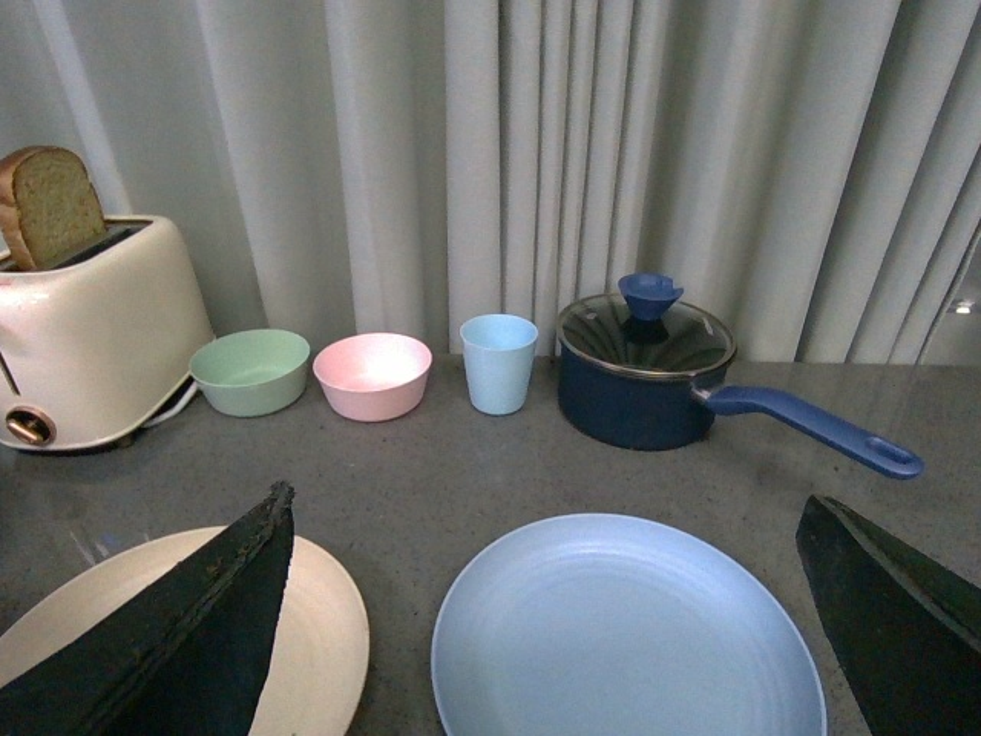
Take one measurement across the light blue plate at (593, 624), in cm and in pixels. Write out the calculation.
Actual span ≈ 22.2 cm
Opposite edges: (436, 624), (793, 624)
Apparent span = 793 - 436 = 357 px
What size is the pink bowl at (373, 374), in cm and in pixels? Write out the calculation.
Actual span ≈ 11.0 cm
Opposite edges: (318, 377), (426, 377)
Apparent span = 426 - 318 = 108 px
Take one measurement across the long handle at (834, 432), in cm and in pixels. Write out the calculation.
Actual span ≈ 15.8 cm
Opposite edges: (716, 390), (924, 465)
Apparent span = sqrt((924 - 716)^2 + (465 - 390)^2) = 221 px
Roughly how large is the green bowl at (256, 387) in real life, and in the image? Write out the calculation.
Actual span ≈ 11.0 cm
Opposite edges: (194, 378), (305, 368)
Apparent span = sqrt((305 - 194)^2 + (378 - 368)^2) = 111 px
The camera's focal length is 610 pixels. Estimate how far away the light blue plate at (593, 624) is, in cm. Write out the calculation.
Distance from the camera = focal length * actual span / apparent span = 610 * 22.2 / 357 = 37.9 cm
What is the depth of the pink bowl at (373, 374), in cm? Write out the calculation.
Distance from the camera = focal length * actual span / apparent span = 610 * 11.0 / 108 = 62.1 cm
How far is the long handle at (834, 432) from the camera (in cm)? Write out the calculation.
Distance from the camera = focal length * actual span / apparent span = 610 * 15.8 / 221 = 43.6 cm
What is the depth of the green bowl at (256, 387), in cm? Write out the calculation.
Distance from the camera = focal length * actual span / apparent span = 610 * 11.0 / 111 = 60.5 cm
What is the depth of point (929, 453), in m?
0.572
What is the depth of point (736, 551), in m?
0.466
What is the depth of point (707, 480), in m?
0.535
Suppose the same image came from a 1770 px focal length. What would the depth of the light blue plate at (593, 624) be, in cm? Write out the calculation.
Distance from the camera = focal length * actual span / apparent span = 1770 * 22.2 / 357 = 110.1 cm
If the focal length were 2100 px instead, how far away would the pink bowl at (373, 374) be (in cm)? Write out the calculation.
Distance from the camera = focal length * actual span / apparent span = 2100 * 11.0 / 108 = 213.9 cm
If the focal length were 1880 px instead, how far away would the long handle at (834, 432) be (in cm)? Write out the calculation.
Distance from the camera = focal length * actual span / apparent span = 1880 * 15.8 / 221 = 134.4 cm
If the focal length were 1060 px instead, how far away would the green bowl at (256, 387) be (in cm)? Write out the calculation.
Distance from the camera = focal length * actual span / apparent span = 1060 * 11.0 / 111 = 105.0 cm
